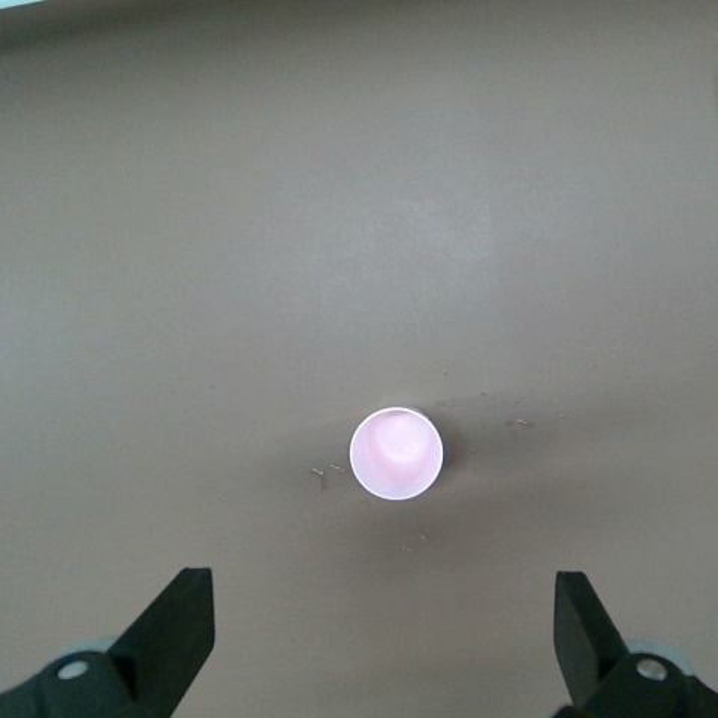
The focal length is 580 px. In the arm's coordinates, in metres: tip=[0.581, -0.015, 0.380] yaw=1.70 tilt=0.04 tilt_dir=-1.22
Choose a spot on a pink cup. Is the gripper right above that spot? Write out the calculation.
Pink cup: at (397, 445)
Going straight down, the gripper lands at: (430, 391)
Gap right in the image ≈ -0.032 m
Gap up in the image ≈ -0.049 m
Image right, in the arm's axes = (cos(yaw), sin(yaw)) = (cos(1.70), sin(1.70)) = (-0.129, 0.992)
Image up, in the arm's axes = (-sin(yaw), cos(yaw)) = (-0.992, -0.129)
Move = gap right × image right + gap up × image up = -0.032 × (-0.129, 0.992) + (-0.049) × (-0.992, -0.129) = (0.053, -0.025) m
Target = tip + move = (0.581, -0.015) + (0.053, -0.025) = (0.634, -0.040) m
Distance to move = √(0.053² + (-0.025)²) = 0.059 m
Lined up (within 0.02 m)? 0.059 ≥ 0.02, so no
